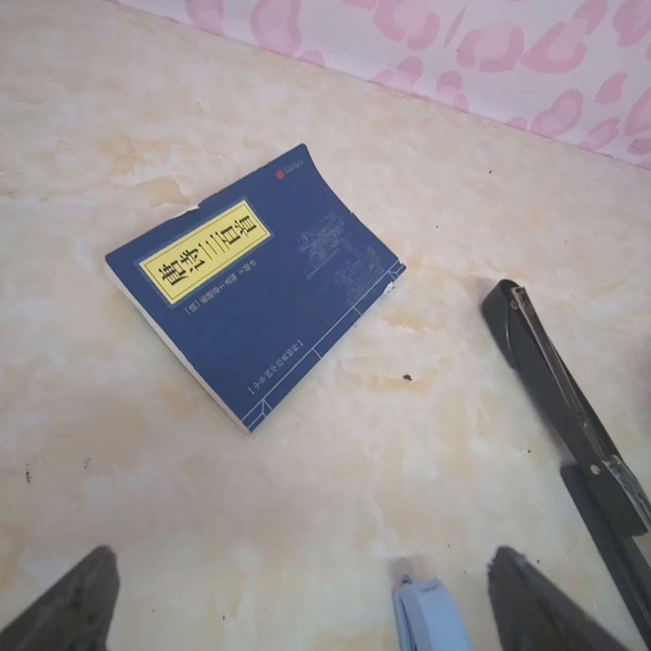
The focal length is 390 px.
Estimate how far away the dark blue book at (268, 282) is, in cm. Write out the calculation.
Physical span ≈ 12.7 cm
Edges: (200, 203), (326, 350)
Span in the image = √((326 − 200)² + (350 − 203)²) = 194 px
Depth = focal length × physical span ÷ span in the image = 390 × 12.7 ÷ 194 = 25.5 cm
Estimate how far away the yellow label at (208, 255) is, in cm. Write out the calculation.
Physical span ≈ 3.1 cm
Edges: (192, 231), (220, 272)
Span in the image = √((220 − 192)² + (272 − 231)²) = 50 px
Depth = focal length × physical span ÷ span in the image = 390 × 3.1 ÷ 50 = 24.2 cm
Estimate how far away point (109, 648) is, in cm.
17.8
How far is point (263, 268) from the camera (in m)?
0.272
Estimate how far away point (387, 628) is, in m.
0.212
